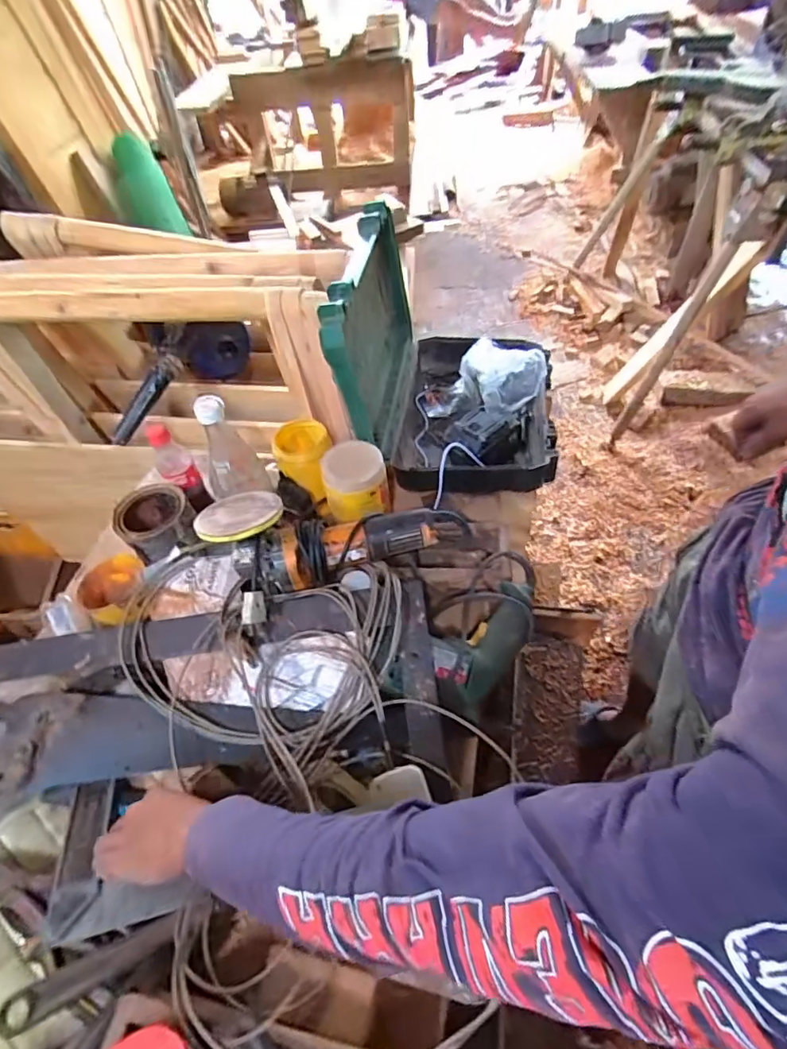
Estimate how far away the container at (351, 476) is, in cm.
74.1
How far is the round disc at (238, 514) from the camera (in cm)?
61.7
